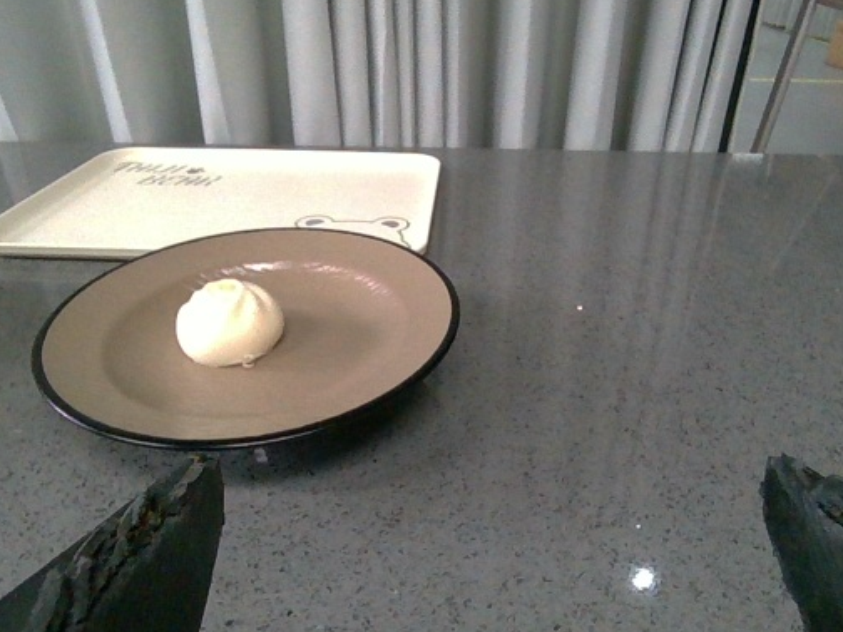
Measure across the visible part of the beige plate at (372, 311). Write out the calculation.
Physical size ≈ 21.5 cm
Edge pixels: (37, 380), (455, 296)
Apparent size = √((455 − 37)² + (380 − 296)²) = 426 px
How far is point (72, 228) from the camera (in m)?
0.59
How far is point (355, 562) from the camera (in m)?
0.28
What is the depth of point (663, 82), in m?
0.76
